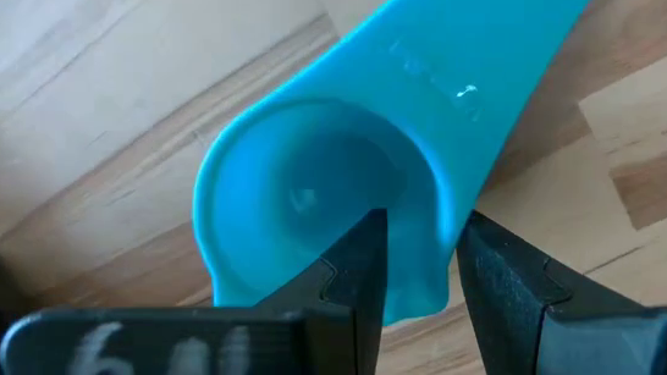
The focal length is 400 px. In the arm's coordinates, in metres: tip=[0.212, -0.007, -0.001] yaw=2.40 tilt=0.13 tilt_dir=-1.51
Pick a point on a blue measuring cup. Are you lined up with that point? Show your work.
Blue measuring cup: pixel (296, 193)
Going straight down, the gripper lands at: (426, 227)
Error right in the picture ≈ -0.037 m
Error up in the picture ≈ 0.008 m
Picture right, in the arm's axes = (cos(yaw), sin(yaw)) = (cos(2.40), sin(2.40)) = (-0.737, 0.675)
Picture up, in the arm's axes = (-sin(yaw), cos(yaw)) = (-0.675, -0.737)
Move = error right · picture right + error up · picture up = -0.037 · (-0.737, 0.675) + 0.008 · (-0.675, -0.737) = (0.022, -0.031) m
Goal = tip + move = (0.212, -0.007) + (0.022, -0.031) = (0.234, -0.038) m
Length of the move = √(0.022² + (-0.031)²) = 0.038 m
Lined up (within 0.02 m)? 0.038 ≥ 0.02, so no
